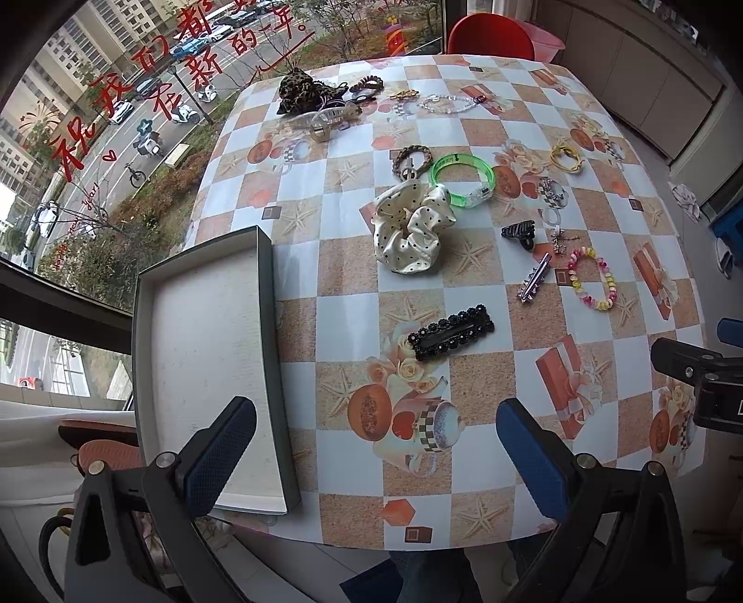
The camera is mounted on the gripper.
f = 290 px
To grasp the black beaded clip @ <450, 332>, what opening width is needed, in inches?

Approximately 1.2 inches

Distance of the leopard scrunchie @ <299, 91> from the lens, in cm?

Approximately 35.6 centimetres

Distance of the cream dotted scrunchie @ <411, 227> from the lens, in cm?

Approximately 26.6 centimetres

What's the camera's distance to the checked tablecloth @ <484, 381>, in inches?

Approximately 9.9 inches

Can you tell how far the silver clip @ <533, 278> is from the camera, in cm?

Approximately 25.9 centimetres

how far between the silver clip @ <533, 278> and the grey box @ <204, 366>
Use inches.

Approximately 14.8 inches

